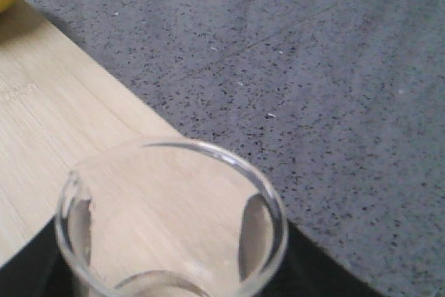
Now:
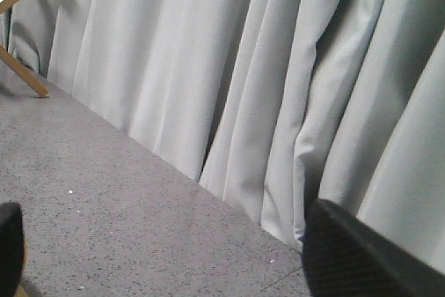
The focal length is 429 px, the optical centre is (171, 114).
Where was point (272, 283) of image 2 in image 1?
out of view
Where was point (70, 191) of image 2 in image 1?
out of view
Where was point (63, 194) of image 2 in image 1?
out of view
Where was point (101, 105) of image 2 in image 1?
out of view
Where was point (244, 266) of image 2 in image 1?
out of view
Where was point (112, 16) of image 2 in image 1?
out of view
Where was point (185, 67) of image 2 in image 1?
out of view
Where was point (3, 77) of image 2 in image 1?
out of view
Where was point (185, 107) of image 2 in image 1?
out of view
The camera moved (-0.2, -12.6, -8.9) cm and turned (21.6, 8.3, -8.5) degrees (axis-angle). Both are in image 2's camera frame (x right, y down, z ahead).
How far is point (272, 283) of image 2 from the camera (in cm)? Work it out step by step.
Match in image 1: out of view, so can't triangulate
Depth by eye ~ 48.0 cm
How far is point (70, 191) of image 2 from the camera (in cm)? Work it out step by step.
Match in image 1: out of view, so can't triangulate
Depth by eye ~ 56.7 cm
